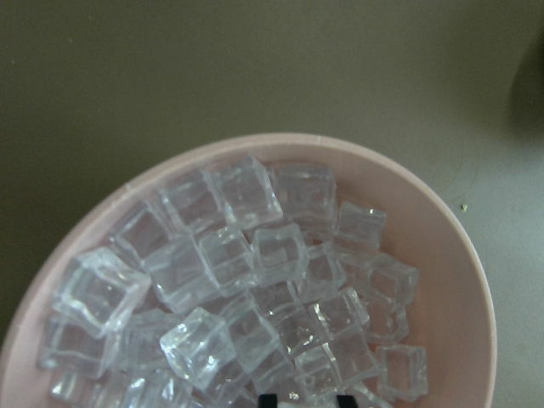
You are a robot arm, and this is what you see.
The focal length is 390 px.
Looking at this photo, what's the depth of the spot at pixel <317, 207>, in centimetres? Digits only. 19.2
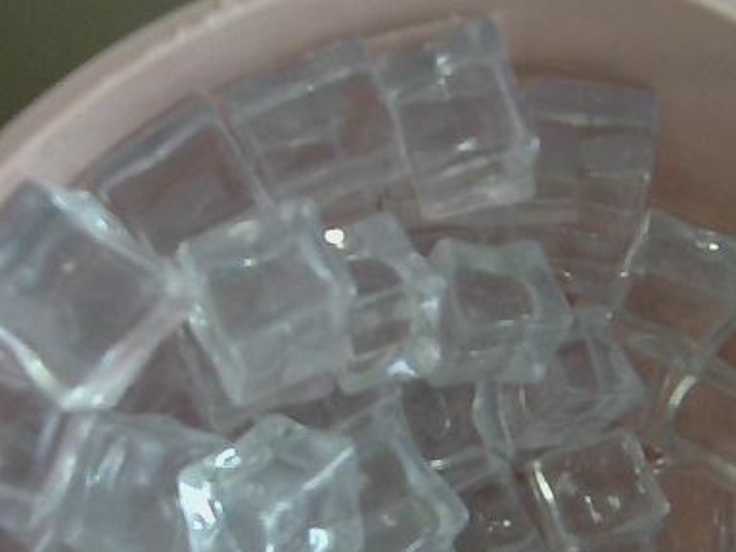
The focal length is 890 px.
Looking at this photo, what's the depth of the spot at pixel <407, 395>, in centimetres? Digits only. 17.5
